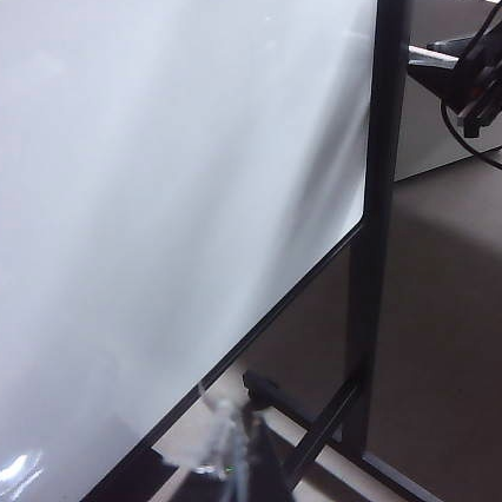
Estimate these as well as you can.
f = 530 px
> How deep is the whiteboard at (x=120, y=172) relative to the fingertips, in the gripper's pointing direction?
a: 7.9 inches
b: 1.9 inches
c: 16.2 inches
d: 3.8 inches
a
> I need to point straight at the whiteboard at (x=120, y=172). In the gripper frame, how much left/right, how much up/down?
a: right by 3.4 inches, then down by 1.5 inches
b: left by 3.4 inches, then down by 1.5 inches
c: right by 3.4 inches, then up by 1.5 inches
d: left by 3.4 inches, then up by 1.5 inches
b
